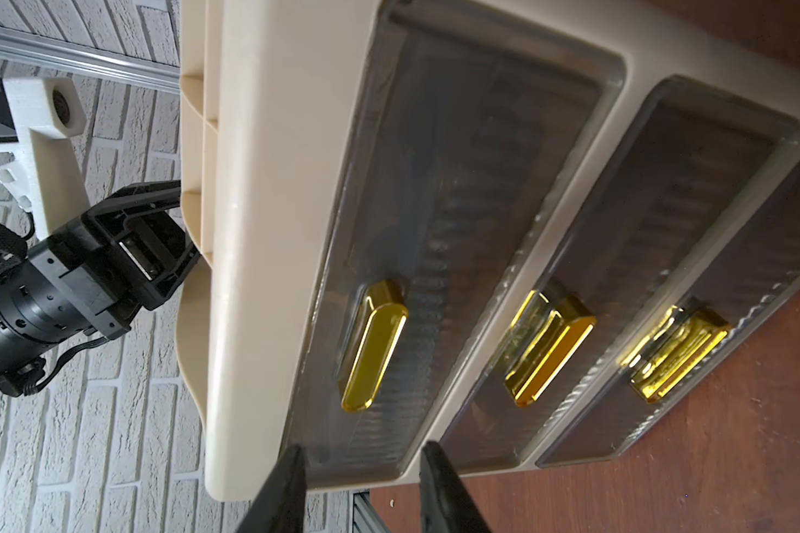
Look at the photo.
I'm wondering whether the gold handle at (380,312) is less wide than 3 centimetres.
Yes.
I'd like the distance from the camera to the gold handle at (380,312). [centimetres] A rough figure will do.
Approximately 11 centimetres.
